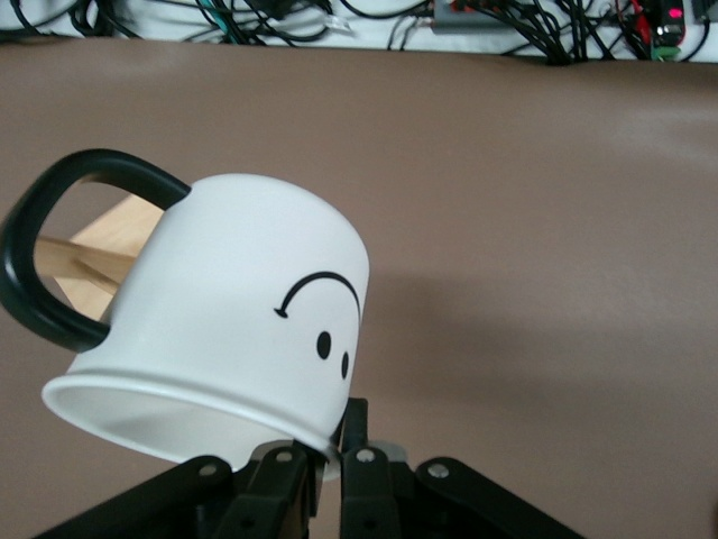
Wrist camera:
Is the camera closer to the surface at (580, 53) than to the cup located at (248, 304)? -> no
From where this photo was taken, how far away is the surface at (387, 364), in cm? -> 45.1 cm
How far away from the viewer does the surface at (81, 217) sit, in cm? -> 46.9 cm
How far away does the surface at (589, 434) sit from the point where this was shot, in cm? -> 44.2 cm
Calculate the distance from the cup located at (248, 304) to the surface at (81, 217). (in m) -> 0.450 m
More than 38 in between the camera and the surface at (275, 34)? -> no
